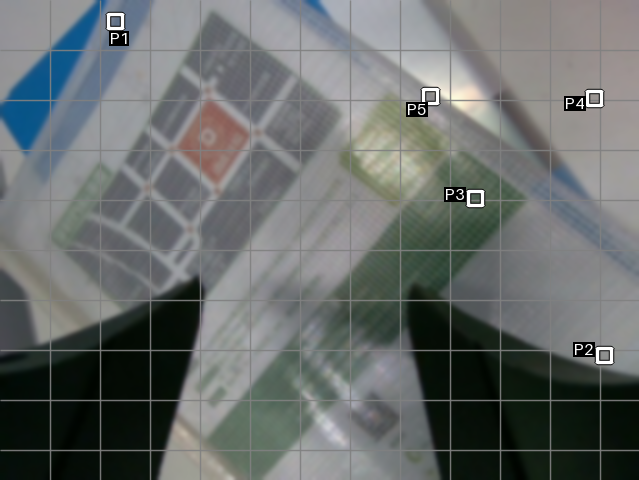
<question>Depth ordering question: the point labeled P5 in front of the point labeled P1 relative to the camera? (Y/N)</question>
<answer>Y</answer>
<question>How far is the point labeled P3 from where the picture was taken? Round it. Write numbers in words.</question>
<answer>seventeen centimetres</answer>
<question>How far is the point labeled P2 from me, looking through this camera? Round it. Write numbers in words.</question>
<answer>sixteen centimetres</answer>
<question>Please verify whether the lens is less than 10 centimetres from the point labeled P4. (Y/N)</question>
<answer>N</answer>
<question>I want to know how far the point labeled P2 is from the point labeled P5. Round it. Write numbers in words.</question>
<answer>thirteen centimetres</answer>
